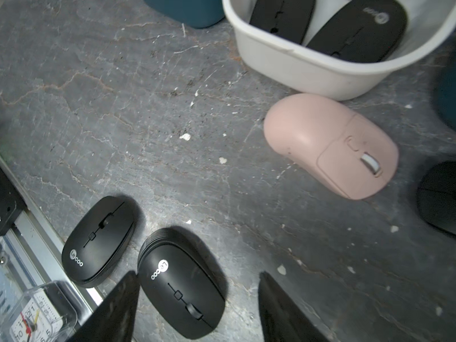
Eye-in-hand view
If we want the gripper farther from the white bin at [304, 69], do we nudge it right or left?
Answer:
left
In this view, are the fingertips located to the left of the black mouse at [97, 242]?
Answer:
no
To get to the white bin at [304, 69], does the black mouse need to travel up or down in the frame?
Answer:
up
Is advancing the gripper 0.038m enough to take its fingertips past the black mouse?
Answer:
no
